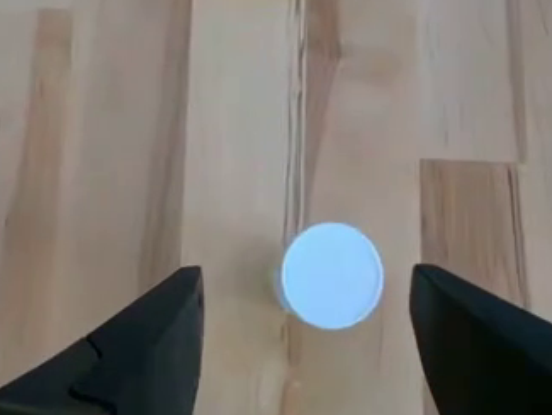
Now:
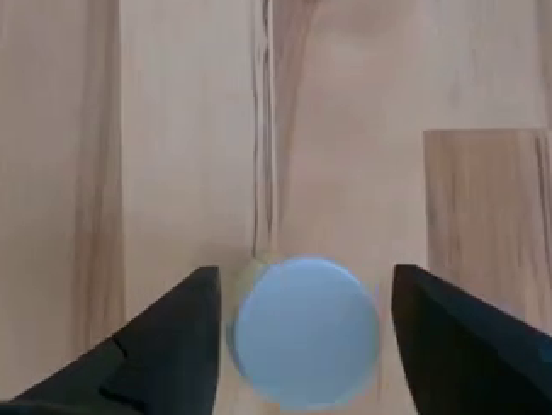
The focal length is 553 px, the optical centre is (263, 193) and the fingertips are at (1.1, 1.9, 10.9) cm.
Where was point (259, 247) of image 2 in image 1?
[287, 239]
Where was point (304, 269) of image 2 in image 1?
[330, 229]
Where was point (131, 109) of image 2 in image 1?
[194, 130]
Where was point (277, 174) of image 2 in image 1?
[304, 186]
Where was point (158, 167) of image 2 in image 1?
[212, 173]
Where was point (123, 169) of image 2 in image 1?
[184, 174]
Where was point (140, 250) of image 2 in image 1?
[194, 238]
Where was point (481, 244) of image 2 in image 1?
[464, 249]
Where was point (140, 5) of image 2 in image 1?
[205, 53]
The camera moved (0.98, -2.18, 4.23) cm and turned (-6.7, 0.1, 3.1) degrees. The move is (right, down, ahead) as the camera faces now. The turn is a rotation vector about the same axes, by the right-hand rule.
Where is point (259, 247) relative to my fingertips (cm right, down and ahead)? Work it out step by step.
In image 1: (287, 239)
Lens distortion: small
With the camera's turn undone = (287, 239) rotated by (6.7, -0.1, -3.1) degrees = (287, 173)
Parallax in y = 173 - 247 = -74 px
Pixels from centre = 173 - 193 = -20 px
Depth = (focal length * move down - pixels from centre * move ahead) / parallax = (553 * (-2.18) - (-20) * 4.23) / (-74) = (-1205.54 - (-84.6)) / (-74) = -1120.94 / (-74) = 15.1 cm
Right of the camera = (x - centre x) * depth / focal length = (259 - 263) * 15.1 / 553 = -0.1 cm
Down from the camera = (y - centre y) * depth / focal length = (247 - 193) * 15.1 / 553 = 1.5 cm
Offset = (right, down, depth) - fingertips = (-0.1, 1.5, 15.1) - (1.1, 1.9, 10.9) = (-1.2, -0.4, 4.2) cm
Between the fingers? no
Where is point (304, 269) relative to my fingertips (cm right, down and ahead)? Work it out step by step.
In image 1: (330, 229)
Lens distortion: small
With the camera's turn undone = (330, 229) rotated by (6.7, -0.1, -3.1) degrees = (329, 161)
Parallax in y = 161 - 269 = -108 px
Pixels from centre = 161 - 193 = -32 px
Depth = (focal length * move down - pixels from centre * move ahead) / parallax = (553 * (-2.18) - (-32) * 4.23) / (-108) = (-1205.54 - (-135.36)) / (-108) = -1070.18 / (-108) = 9.9 cm
Right of the camera = (x - centre x) * depth / focal length = (304 - 263) * 9.9 / 553 = 0.7 cm
Down from the camera = (y - centre y) * depth / focal length = (269 - 193) * 9.9 / 553 = 1.4 cm
Offset = (right, down, depth) - fingertips = (0.7, 1.4, 9.9) - (1.1, 1.9, 10.9) = (-0.4, -0.5, -1.0) cm
Between the fingers? yes
